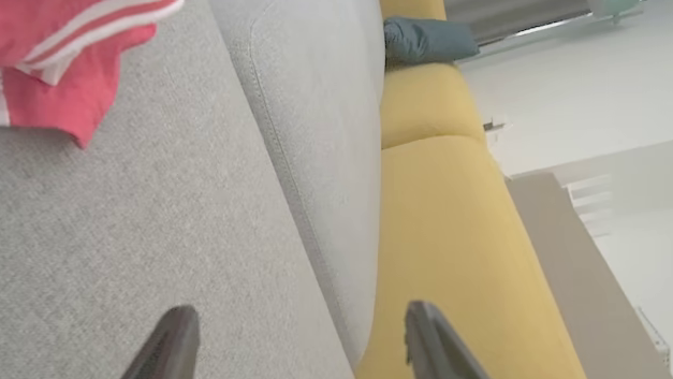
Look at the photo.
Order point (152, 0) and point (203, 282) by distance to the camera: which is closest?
Point (152, 0)
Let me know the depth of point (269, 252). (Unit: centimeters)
About 37 centimeters
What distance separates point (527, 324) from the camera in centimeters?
About 90 centimeters
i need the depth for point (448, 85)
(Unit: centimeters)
About 216 centimeters
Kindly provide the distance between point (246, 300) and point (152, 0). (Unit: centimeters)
About 18 centimeters
